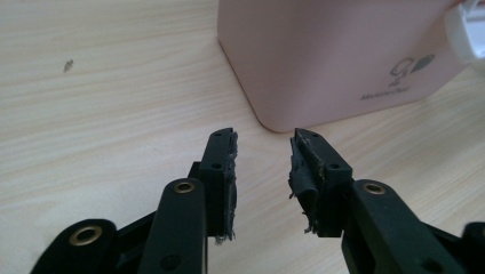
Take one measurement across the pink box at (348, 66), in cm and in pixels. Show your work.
Real size: about 20.8 cm
Edge pixels: (232, 66), (463, 66)
Apparent size = 463 - 232 = 231 px
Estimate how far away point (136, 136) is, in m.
0.187
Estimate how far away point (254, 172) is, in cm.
18.6
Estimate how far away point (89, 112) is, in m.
0.192
